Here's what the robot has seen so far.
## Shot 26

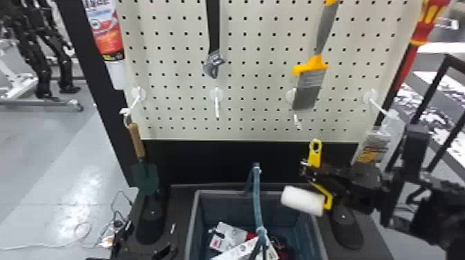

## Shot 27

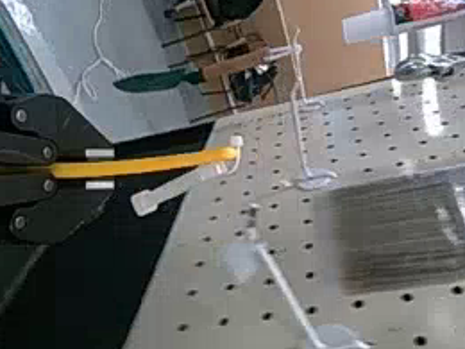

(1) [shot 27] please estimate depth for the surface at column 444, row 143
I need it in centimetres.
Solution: 34.3cm or so.
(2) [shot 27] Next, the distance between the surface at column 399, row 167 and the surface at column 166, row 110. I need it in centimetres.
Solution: Looks like 310.7cm.
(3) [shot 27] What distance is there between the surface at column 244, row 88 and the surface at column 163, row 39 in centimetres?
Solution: approx 83.3cm
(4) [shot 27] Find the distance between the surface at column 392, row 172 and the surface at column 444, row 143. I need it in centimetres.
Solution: Estimated: 6.3cm.
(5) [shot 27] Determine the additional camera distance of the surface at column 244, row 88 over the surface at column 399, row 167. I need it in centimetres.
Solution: Close to 333.4cm.
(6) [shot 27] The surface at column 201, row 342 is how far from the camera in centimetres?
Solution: Maybe 25.0cm.
